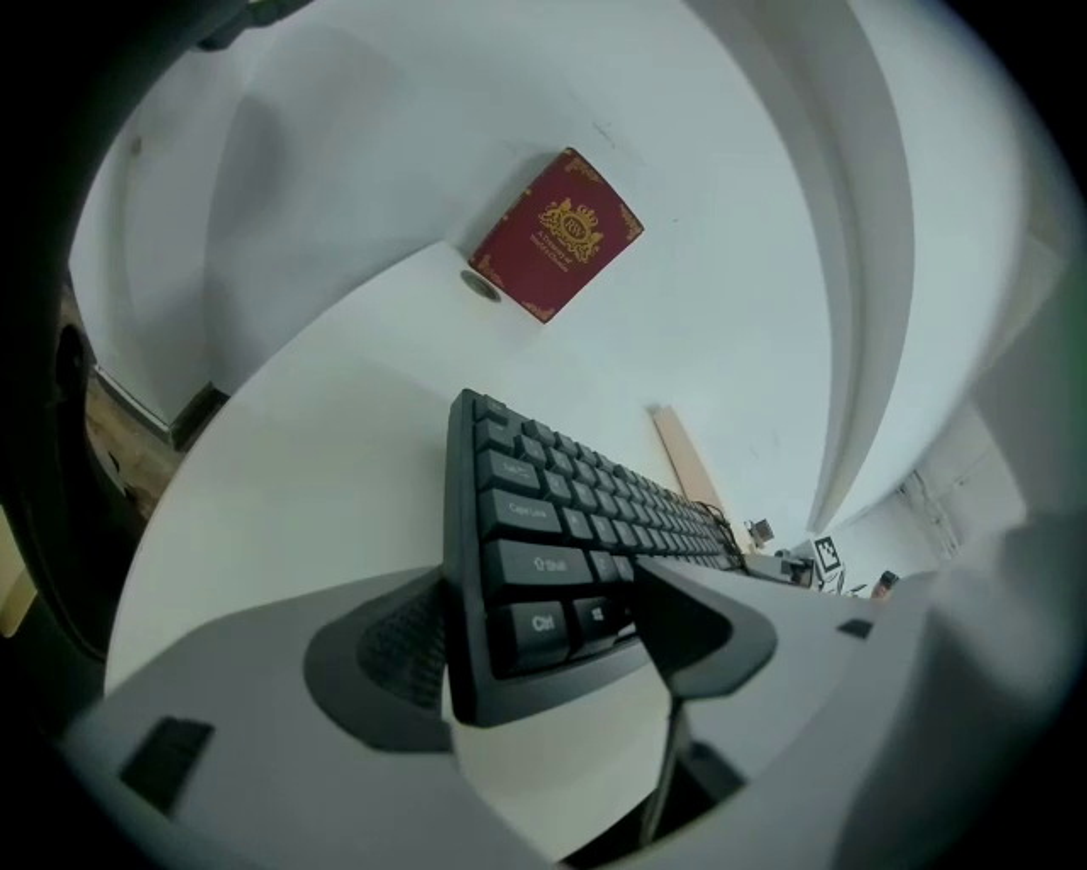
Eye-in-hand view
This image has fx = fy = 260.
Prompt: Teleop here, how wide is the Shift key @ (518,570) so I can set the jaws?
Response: Around 1.9 cm.

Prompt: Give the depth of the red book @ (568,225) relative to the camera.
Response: Around 30.0 cm.

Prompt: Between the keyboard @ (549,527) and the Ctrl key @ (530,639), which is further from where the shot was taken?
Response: The keyboard.

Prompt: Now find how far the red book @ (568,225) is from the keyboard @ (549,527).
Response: Around 39.0 cm.

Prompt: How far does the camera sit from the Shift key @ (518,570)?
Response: Around 8.2 cm.

